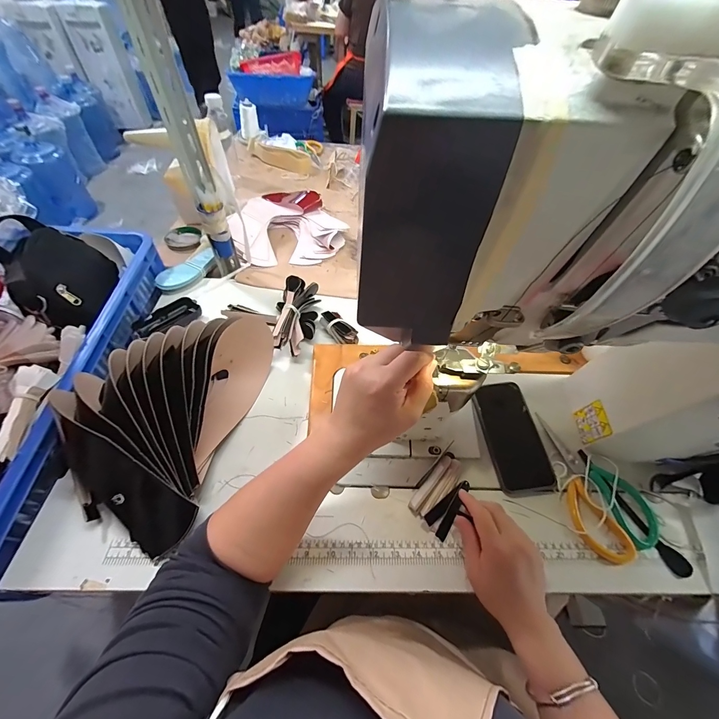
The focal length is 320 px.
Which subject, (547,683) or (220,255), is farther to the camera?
(220,255)

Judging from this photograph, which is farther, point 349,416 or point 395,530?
point 395,530

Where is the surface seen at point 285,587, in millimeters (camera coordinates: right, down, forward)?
(-82, 253, 360)

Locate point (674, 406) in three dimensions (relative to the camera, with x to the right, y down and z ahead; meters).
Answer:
(0.339, 0.050, 0.349)

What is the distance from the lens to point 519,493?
0.429m

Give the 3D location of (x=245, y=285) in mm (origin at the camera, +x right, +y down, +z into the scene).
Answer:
(-228, -148, 651)

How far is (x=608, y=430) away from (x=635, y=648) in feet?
2.947

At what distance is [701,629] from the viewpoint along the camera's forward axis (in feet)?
1.324

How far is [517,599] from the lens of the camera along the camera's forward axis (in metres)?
0.334

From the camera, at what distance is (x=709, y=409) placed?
1.077 ft

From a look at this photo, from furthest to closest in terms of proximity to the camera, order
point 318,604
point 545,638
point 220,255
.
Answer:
point 220,255
point 318,604
point 545,638

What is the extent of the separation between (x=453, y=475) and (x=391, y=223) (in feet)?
1.225

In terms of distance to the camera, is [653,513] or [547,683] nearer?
[547,683]

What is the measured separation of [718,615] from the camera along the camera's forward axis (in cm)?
37.7

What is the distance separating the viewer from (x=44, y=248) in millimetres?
484

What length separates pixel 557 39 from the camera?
111 millimetres

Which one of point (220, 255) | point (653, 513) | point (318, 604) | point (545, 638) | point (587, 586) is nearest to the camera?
point (545, 638)

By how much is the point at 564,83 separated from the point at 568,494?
1.554 ft

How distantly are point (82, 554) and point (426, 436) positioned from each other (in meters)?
0.429

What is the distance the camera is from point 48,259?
476 millimetres

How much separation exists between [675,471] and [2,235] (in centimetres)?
116.3

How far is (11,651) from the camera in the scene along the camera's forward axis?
0.872 meters

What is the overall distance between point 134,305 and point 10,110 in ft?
7.365
